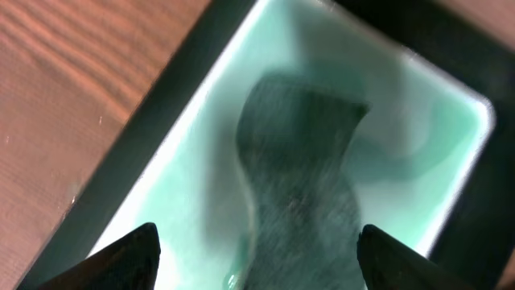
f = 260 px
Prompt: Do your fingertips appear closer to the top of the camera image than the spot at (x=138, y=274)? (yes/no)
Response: yes

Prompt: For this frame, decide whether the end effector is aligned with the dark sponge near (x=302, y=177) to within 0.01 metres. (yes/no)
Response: no

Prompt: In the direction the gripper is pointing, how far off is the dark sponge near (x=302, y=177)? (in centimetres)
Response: around 3.7 centimetres

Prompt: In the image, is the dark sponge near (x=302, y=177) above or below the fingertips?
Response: above

